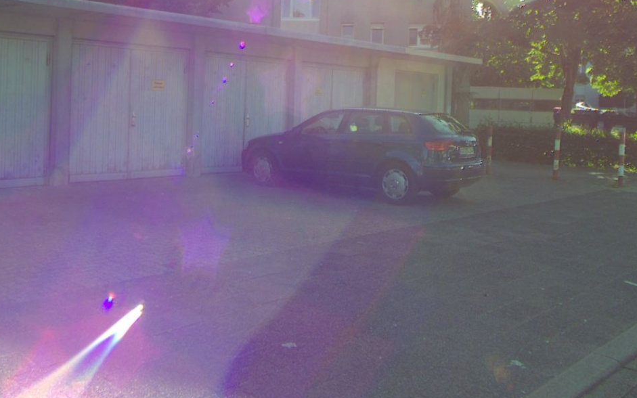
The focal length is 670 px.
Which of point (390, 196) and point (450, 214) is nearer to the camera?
point (450, 214)

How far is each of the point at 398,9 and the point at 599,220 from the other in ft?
89.2

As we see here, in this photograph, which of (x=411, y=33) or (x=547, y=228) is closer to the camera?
(x=547, y=228)

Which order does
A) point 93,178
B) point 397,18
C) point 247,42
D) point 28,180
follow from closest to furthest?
point 28,180, point 93,178, point 247,42, point 397,18

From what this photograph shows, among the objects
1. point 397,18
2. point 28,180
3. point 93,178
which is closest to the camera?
point 28,180

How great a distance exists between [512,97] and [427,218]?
27.9 m

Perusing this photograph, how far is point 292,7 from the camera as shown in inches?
1417

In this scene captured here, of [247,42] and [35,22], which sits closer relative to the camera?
[35,22]

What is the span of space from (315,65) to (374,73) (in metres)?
2.03

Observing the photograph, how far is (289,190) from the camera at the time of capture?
11.2 metres

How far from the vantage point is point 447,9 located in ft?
115

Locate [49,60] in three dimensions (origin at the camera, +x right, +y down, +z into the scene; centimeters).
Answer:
(-415, -204, 979)

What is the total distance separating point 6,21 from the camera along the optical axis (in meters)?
9.01

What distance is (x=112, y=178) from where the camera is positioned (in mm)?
10907

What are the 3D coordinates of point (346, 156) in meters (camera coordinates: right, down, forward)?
(0.43, -0.65, 10.86)

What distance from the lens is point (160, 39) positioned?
445 inches

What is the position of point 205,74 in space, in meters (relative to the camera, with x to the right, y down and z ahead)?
(-2.10, -2.21, 12.23)

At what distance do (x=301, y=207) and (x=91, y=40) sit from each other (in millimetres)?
4330

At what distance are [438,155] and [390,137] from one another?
2.54ft

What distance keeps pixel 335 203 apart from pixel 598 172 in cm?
875

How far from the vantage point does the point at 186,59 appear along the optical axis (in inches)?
471

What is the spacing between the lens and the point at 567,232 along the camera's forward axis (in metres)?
8.77

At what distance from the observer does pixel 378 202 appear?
409 inches
